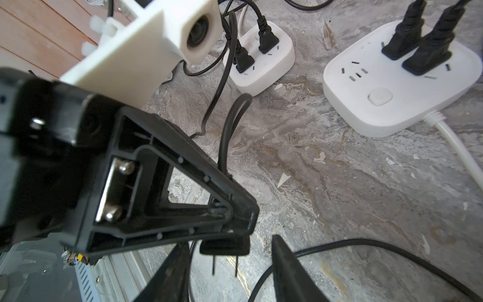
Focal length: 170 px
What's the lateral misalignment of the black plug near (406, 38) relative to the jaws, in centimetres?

right by 16

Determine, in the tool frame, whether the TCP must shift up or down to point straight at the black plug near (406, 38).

up

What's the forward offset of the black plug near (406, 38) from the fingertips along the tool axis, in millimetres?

121

